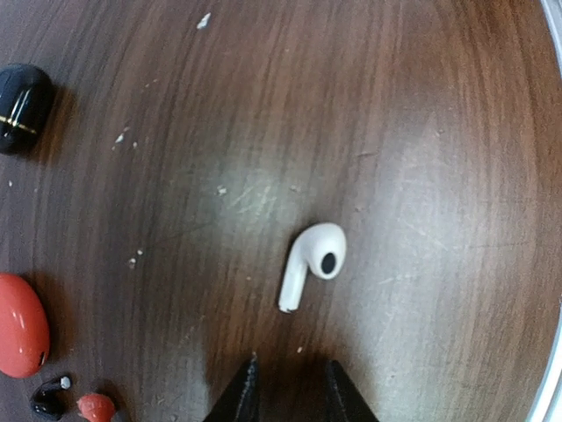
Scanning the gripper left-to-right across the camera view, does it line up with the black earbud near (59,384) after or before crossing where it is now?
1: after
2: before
2: before
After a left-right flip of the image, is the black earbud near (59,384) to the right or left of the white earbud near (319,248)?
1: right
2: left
1: right
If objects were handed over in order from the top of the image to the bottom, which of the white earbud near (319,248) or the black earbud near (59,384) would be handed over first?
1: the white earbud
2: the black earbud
1: the white earbud
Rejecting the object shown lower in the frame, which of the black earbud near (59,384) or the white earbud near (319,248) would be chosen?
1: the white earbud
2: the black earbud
1: the white earbud
